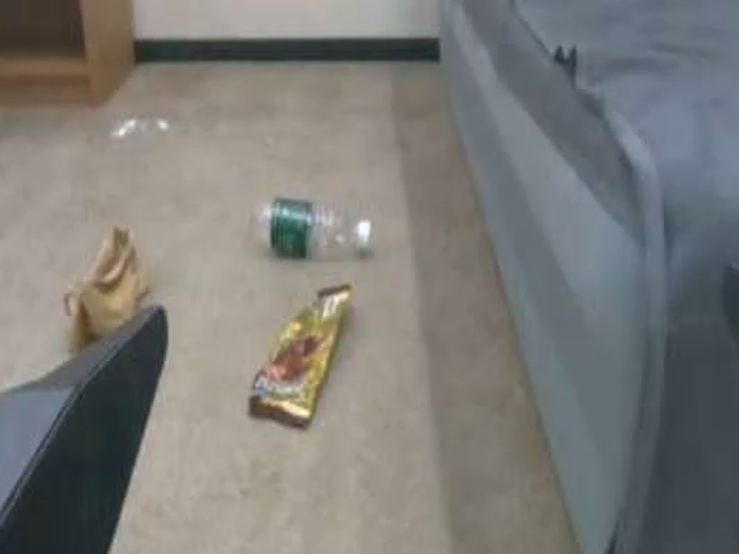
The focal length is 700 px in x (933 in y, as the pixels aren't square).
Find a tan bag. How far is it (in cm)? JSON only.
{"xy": [109, 295], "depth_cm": 87.2}
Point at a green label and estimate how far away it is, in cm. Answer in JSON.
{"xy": [294, 217], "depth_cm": 102.4}
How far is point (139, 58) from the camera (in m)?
1.881
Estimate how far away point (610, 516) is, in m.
0.472
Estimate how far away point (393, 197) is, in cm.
121.7
